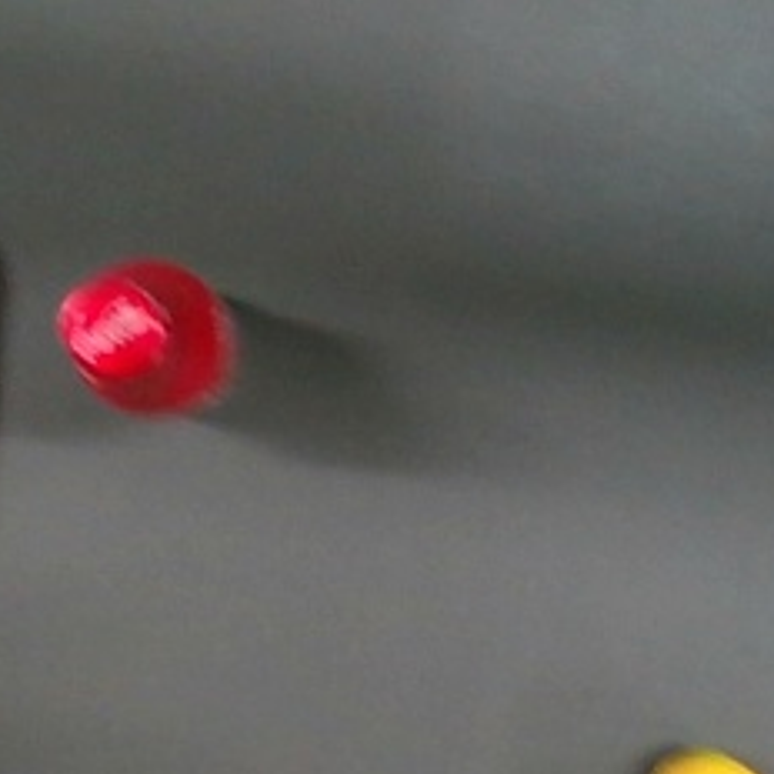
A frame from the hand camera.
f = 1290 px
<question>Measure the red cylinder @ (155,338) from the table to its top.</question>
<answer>18.5 cm</answer>
